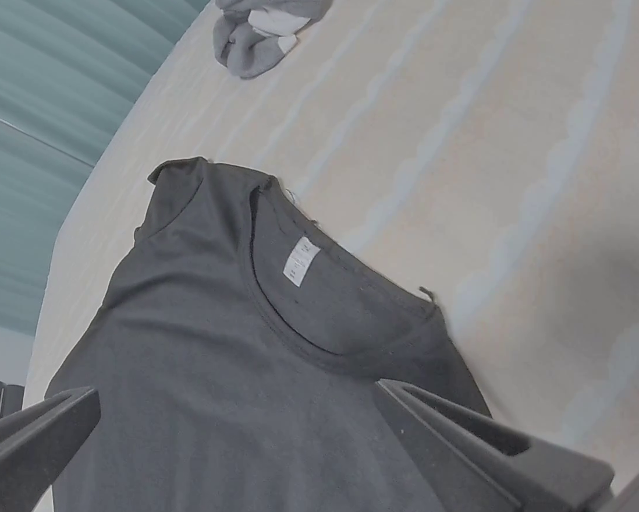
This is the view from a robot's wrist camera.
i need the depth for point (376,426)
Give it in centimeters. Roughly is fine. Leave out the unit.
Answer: 15
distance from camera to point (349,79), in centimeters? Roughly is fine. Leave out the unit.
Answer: 26
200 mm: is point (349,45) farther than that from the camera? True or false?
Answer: True.
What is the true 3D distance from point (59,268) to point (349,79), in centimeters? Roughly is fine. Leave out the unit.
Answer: 110
